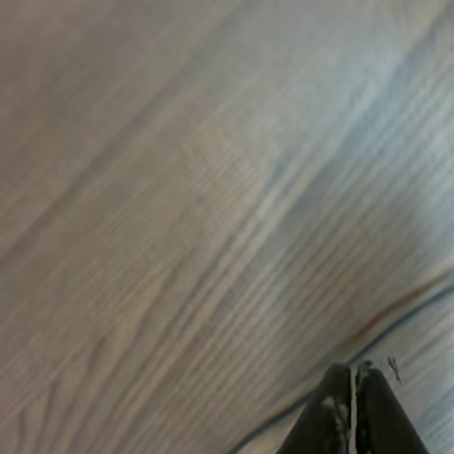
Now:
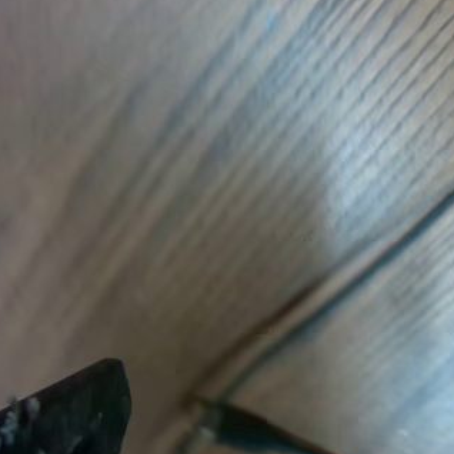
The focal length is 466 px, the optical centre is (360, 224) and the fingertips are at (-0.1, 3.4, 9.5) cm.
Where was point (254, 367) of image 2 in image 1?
[243, 442]
